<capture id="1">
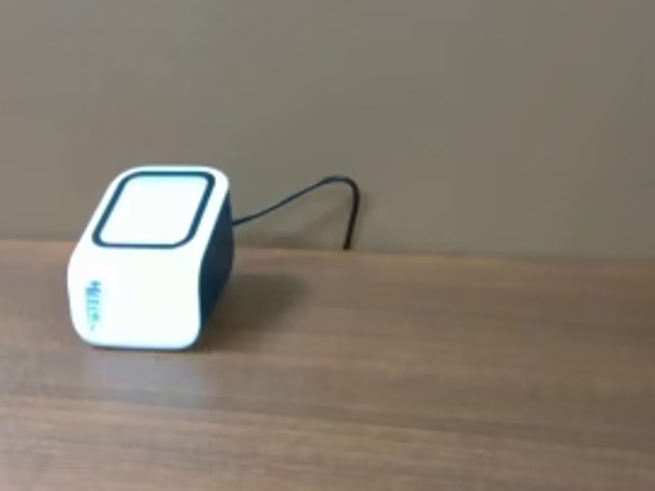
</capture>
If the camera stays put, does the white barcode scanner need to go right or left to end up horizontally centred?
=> right
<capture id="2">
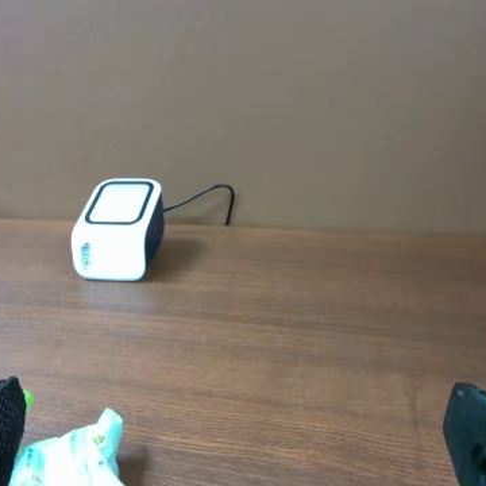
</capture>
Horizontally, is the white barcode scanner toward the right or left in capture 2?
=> left
